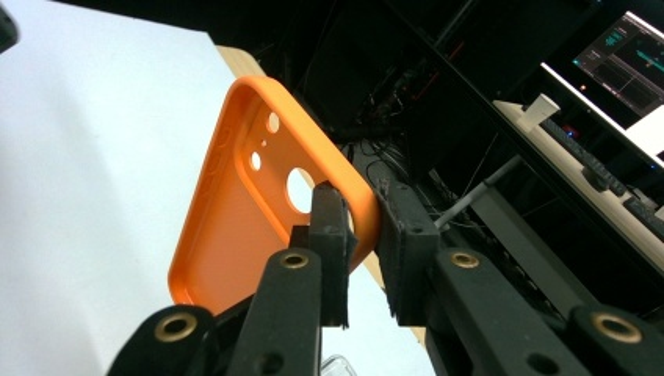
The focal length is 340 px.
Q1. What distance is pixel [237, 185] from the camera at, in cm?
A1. 12.7 cm.

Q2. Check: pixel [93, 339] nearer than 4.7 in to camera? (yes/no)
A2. No.

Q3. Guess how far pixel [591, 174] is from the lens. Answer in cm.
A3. 104.3 cm.

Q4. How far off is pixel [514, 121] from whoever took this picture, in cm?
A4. 107.2 cm.

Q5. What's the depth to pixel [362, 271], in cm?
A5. 42.4 cm.

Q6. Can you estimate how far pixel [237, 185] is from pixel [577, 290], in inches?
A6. 66.4 in.

